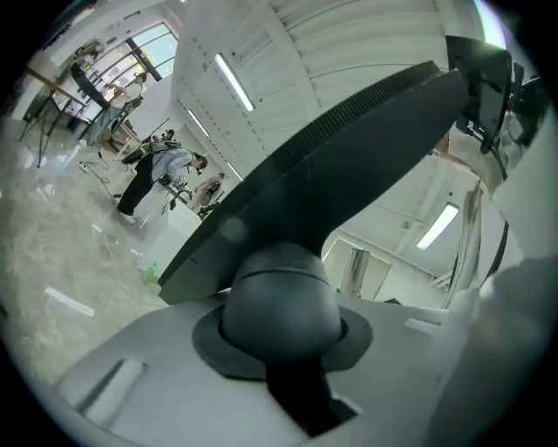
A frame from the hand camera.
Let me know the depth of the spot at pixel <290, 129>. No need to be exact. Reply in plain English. Approximately 2.2 m.
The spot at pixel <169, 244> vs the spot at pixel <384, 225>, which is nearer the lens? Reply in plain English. I'd say the spot at pixel <169, 244>.
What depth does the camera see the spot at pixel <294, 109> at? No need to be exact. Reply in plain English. The camera is 1.8 m from the spot at pixel <294, 109>.
